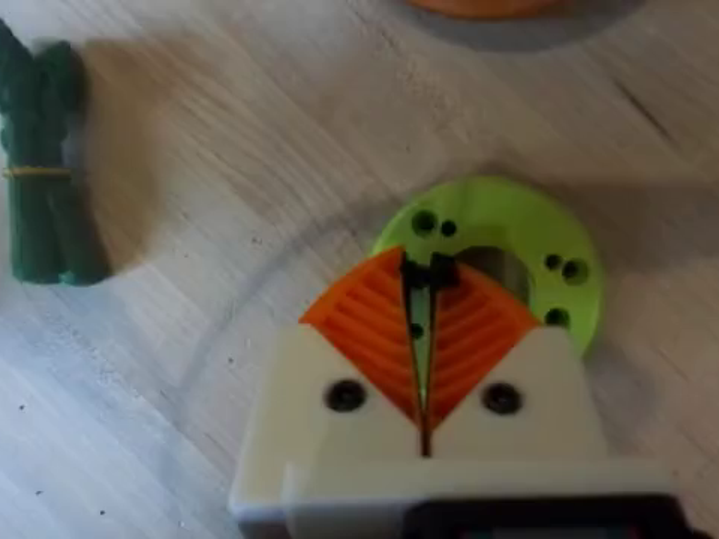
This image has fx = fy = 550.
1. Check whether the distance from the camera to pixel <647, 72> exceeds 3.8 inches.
Yes.
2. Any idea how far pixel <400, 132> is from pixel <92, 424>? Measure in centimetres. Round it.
About 19 centimetres.
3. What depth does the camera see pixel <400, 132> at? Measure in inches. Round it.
Its depth is about 9 inches.
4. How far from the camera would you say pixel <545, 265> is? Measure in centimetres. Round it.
Estimated at 21 centimetres.
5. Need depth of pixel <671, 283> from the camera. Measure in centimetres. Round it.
Somewhere near 22 centimetres.
